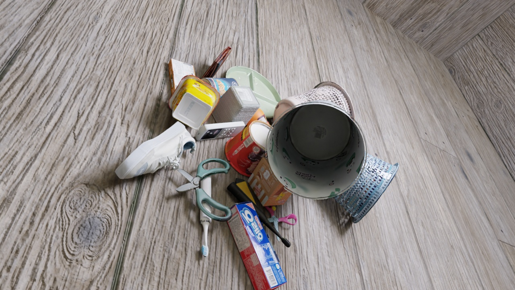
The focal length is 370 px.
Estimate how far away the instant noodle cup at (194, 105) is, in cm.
96.0
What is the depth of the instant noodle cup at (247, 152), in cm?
102.9
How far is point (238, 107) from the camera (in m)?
1.034
